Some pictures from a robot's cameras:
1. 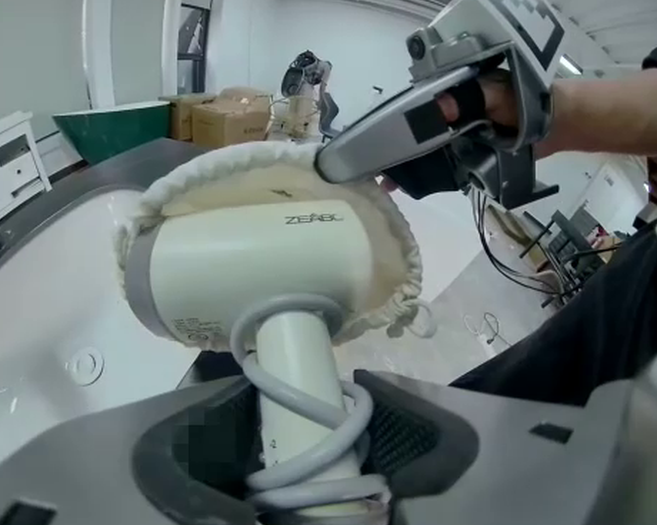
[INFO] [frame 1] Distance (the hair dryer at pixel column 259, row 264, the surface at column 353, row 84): 449.8 centimeters
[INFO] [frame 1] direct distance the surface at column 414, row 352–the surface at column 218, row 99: 316.5 centimeters
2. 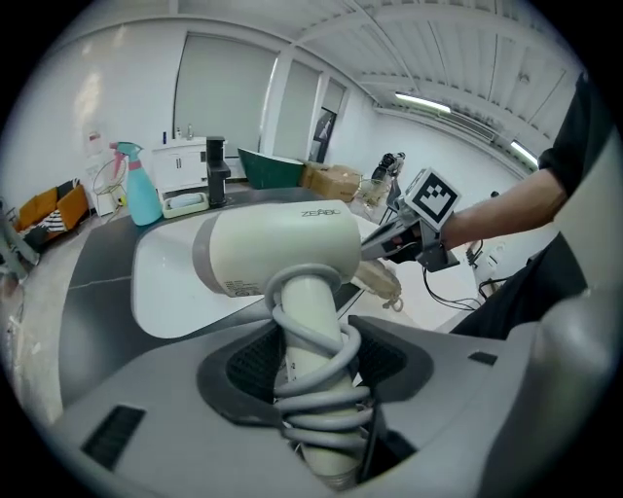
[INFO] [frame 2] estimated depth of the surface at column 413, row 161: 314.6 centimeters
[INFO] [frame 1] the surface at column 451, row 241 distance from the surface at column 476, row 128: 131.9 centimeters
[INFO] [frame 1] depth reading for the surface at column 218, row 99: 200.6 centimeters
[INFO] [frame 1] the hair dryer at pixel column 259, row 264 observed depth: 9.8 centimeters
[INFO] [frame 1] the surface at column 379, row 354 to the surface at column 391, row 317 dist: 106.8 centimeters
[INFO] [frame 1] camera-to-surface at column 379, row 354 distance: 109.8 centimeters
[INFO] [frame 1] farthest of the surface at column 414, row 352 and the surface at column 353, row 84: the surface at column 353, row 84
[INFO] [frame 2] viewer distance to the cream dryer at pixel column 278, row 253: 8.9 centimeters
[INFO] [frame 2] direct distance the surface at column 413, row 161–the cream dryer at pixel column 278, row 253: 472.7 centimeters
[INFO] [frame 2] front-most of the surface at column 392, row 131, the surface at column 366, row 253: the surface at column 366, row 253
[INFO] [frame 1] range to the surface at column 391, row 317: 15.8 centimeters
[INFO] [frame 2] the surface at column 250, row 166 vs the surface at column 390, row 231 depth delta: 177.2 centimeters
